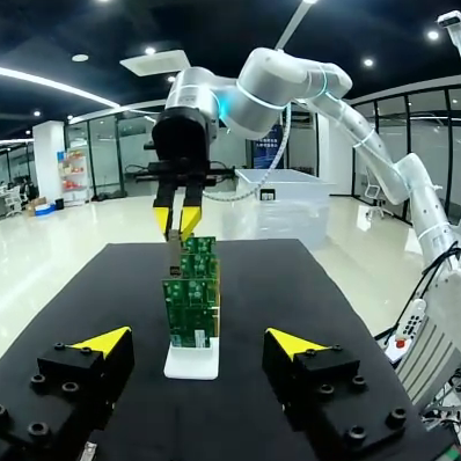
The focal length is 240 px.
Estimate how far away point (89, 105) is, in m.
4.735
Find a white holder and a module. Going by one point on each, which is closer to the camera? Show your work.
White holder: pixel (188, 364), depth ≈ 33.5 cm
Module: pixel (191, 294), depth ≈ 30.1 cm
Comparison: 30.1 < 33.5
Answer: module
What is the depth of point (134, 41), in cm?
231.4
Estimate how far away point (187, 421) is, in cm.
24.6
